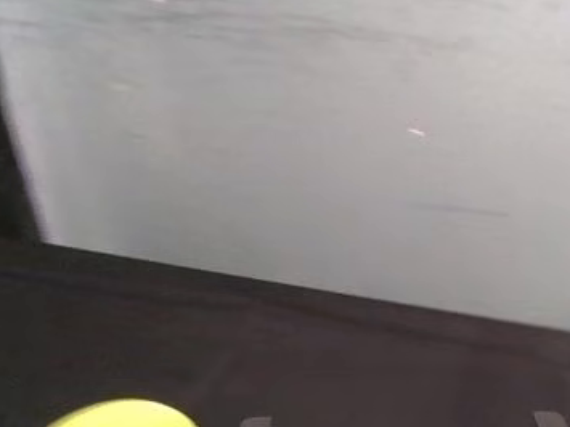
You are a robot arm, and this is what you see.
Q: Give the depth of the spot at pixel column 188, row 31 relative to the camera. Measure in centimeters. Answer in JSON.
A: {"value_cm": 77.6}
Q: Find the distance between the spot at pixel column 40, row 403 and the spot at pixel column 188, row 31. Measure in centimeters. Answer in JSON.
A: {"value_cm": 49.2}
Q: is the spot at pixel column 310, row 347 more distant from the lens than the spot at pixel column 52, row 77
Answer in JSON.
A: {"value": false}
